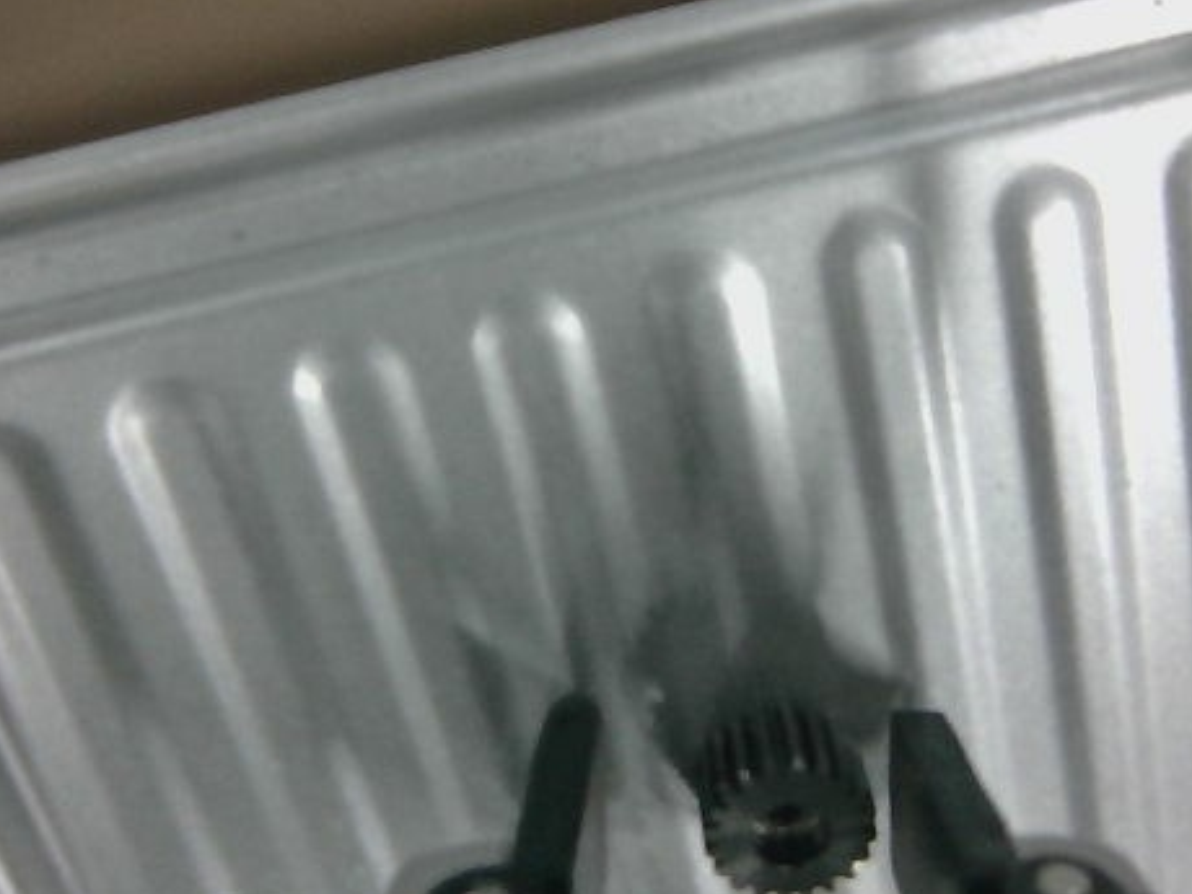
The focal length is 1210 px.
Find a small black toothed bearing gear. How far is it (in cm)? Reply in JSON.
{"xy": [783, 789], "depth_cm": 14.7}
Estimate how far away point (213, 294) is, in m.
0.13
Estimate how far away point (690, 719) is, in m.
0.15
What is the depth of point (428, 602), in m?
0.14
